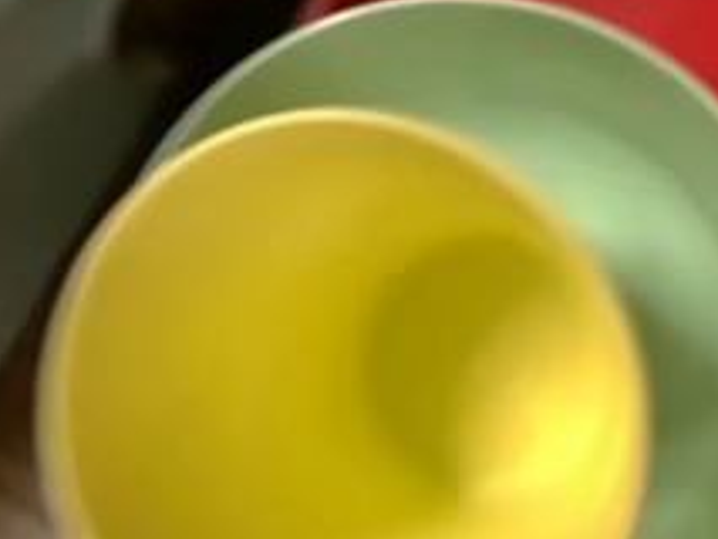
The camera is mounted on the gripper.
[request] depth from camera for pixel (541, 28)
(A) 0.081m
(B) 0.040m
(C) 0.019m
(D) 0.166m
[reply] D
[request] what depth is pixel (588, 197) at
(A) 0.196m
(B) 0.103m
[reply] A
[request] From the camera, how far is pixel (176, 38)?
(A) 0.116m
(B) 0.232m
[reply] B
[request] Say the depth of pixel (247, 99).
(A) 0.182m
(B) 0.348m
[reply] A
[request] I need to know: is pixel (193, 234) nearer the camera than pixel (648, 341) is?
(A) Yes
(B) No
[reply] A
